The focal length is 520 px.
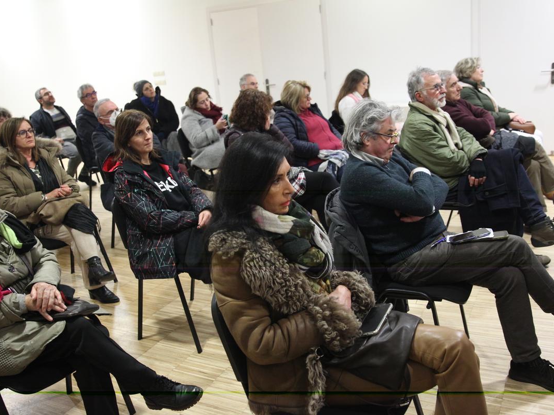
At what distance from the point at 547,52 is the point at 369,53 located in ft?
6.72

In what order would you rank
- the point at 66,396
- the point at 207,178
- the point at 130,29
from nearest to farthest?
the point at 66,396 → the point at 207,178 → the point at 130,29

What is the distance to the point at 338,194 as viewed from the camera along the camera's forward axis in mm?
2227

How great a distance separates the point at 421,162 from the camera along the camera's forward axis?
315cm

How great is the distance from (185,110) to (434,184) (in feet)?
9.42

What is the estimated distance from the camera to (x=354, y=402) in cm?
151

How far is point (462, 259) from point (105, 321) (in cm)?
209

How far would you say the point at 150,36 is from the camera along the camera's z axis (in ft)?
27.1

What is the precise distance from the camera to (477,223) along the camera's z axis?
3.12 m

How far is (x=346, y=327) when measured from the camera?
4.92 ft

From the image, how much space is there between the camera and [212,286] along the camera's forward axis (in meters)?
1.99

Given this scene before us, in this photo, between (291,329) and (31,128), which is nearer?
(291,329)

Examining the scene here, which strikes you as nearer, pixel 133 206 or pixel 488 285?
pixel 488 285

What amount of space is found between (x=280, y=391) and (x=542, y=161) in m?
2.97

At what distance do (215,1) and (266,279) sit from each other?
277 inches

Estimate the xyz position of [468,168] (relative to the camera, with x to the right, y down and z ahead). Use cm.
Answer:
(115, -23, 312)

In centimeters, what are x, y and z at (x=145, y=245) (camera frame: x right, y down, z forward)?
(-68, 20, 267)

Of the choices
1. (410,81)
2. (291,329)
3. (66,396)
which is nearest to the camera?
(291,329)

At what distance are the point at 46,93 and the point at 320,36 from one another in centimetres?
353

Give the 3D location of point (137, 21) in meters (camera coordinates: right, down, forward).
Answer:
(-2.21, -2.96, 8.25)

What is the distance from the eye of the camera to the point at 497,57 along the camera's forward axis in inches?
230

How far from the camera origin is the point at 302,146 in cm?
389

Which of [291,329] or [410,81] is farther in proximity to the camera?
[410,81]
